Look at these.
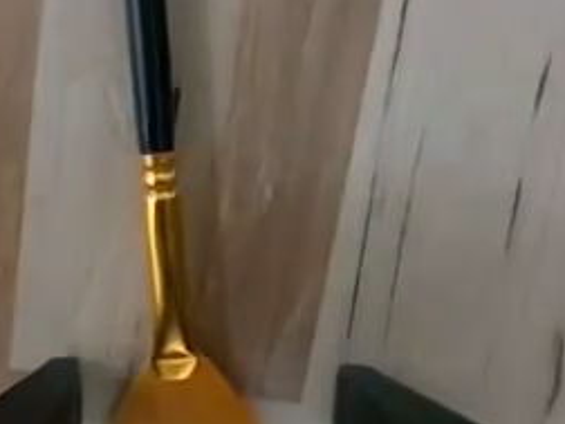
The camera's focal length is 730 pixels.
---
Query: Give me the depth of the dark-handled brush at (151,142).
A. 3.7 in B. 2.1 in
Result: A. 3.7 in
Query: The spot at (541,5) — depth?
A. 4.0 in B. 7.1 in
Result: A. 4.0 in
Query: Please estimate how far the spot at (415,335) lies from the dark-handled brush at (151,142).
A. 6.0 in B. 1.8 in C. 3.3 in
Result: B. 1.8 in
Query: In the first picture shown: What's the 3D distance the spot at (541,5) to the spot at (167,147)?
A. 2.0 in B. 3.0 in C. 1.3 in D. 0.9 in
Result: A. 2.0 in
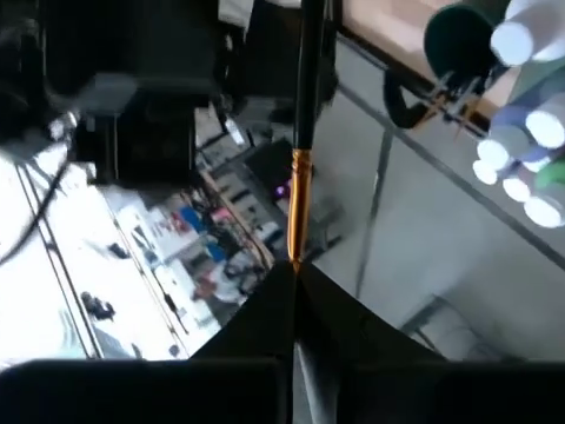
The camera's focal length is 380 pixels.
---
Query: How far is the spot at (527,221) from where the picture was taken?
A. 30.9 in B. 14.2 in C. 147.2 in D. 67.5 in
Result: D. 67.5 in
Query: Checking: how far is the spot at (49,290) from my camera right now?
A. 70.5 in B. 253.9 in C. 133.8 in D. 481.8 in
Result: C. 133.8 in
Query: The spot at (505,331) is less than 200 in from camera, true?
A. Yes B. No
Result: A. Yes
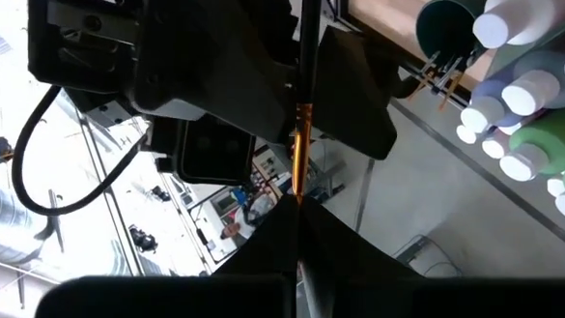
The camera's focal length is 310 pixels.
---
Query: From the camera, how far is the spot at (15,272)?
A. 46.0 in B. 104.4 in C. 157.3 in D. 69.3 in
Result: B. 104.4 in
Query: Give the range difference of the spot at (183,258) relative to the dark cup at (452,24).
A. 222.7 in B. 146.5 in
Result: B. 146.5 in
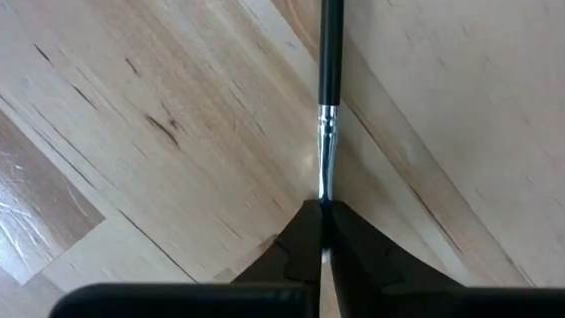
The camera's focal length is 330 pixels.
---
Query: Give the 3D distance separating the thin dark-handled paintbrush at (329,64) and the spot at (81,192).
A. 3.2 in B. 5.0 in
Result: A. 3.2 in
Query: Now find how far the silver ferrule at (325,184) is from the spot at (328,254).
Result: 0.8 in
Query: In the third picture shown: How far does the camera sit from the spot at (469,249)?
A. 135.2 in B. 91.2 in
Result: B. 91.2 in
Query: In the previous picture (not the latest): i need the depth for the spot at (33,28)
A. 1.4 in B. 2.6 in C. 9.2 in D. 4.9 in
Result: D. 4.9 in
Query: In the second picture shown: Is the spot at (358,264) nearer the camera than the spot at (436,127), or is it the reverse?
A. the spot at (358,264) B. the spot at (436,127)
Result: B. the spot at (436,127)
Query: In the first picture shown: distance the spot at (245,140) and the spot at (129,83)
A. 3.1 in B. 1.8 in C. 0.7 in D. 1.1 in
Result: C. 0.7 in
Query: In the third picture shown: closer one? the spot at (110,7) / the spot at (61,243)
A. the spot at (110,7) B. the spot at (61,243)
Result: A. the spot at (110,7)
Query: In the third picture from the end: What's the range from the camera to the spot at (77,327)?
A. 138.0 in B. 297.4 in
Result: A. 138.0 in
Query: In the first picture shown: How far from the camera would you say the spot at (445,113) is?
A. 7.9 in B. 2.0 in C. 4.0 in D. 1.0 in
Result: C. 4.0 in
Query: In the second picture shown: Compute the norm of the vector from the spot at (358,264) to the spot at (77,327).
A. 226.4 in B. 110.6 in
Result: B. 110.6 in
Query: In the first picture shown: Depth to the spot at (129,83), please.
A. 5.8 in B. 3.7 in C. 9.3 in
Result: B. 3.7 in
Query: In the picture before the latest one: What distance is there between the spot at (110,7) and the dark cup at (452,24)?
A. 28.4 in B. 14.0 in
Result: B. 14.0 in
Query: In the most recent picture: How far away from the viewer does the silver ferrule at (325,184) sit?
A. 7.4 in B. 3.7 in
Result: B. 3.7 in
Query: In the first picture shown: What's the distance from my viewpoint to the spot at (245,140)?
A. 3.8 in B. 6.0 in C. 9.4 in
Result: A. 3.8 in
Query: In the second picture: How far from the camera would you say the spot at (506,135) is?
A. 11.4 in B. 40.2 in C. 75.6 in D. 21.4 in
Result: A. 11.4 in
